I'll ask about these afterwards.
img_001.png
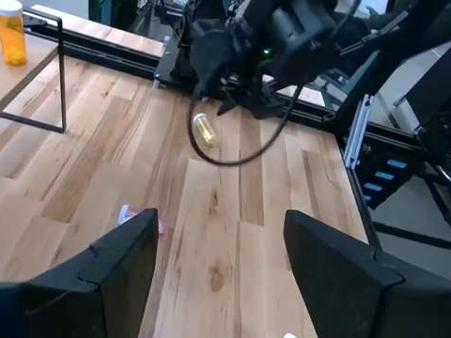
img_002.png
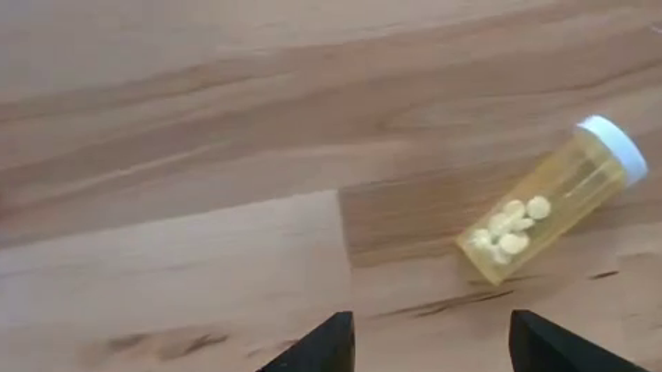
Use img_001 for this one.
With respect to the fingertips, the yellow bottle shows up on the left side of the frame.
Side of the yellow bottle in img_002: right.
